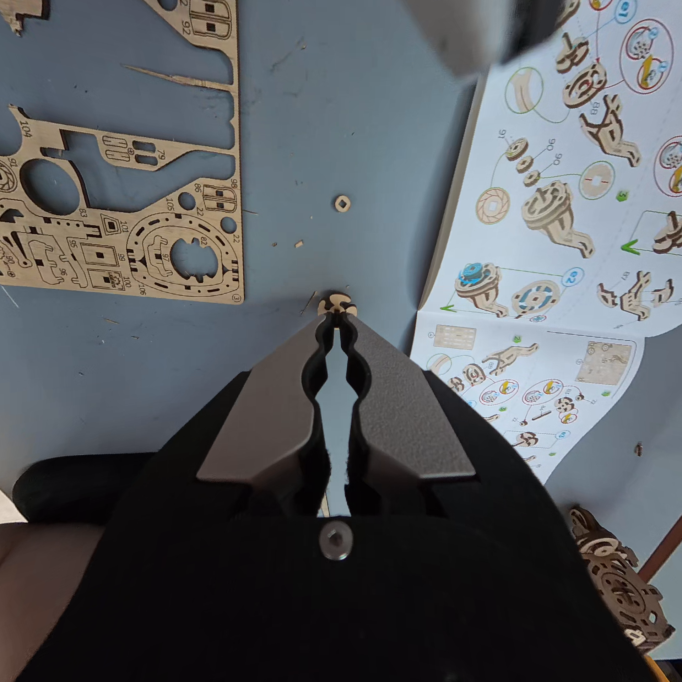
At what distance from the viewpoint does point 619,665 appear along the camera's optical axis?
0.040 meters

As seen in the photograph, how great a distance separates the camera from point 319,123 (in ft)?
0.408

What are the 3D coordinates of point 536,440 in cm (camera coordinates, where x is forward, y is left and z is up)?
(21.1, -14.4, -7.3)

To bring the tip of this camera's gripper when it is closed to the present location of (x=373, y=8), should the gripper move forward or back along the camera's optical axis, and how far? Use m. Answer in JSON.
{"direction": "back", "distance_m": 0.045}

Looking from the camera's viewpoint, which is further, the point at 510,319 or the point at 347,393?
the point at 347,393

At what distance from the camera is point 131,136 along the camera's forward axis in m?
0.121

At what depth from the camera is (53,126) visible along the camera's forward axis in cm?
11.6

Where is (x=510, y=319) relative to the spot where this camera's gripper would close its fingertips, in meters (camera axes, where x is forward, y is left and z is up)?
(0.010, -0.099, -0.001)

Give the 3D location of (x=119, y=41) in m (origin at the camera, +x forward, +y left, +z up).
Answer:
(0.111, 0.086, 0.116)

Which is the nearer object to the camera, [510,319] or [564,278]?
[564,278]

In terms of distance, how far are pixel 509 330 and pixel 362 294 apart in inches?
3.52

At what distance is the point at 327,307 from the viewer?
16.3 centimetres

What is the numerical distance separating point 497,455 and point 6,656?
0.288m

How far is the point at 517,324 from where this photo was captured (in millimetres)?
168

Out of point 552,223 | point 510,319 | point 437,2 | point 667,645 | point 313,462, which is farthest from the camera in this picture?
point 667,645

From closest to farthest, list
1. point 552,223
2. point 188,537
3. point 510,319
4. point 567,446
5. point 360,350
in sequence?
point 188,537 → point 360,350 → point 552,223 → point 510,319 → point 567,446

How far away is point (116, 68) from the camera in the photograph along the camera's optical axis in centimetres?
11.5

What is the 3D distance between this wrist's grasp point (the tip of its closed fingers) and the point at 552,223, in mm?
108

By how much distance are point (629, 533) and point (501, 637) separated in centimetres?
36.9

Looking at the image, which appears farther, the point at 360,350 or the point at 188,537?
the point at 360,350

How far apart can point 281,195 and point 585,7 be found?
133 mm

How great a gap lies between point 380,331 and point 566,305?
3.87 inches

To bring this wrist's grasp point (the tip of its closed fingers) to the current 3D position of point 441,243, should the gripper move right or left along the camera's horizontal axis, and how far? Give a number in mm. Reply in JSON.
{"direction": "right", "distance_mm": 51}

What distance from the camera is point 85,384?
186mm

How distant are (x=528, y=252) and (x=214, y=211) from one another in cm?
15.0

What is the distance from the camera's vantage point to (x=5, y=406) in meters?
0.193

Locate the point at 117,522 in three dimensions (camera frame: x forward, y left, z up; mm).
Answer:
(57, 44, -36)
